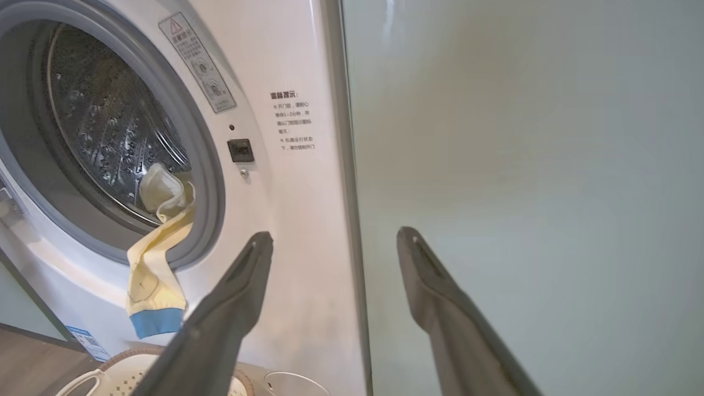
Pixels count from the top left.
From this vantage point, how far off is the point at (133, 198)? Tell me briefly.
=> Somewhere near 509 mm.
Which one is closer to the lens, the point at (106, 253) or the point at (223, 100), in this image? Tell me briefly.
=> Looks like the point at (223, 100).
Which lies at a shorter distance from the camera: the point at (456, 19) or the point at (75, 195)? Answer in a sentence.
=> The point at (456, 19) is closest.
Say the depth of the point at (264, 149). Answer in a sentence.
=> The point at (264, 149) sits about 278 mm away.
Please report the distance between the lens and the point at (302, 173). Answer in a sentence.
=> It's about 263 mm away.
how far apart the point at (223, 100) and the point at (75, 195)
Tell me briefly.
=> Close to 357 mm.
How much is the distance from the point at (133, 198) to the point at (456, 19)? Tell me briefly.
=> About 561 mm.
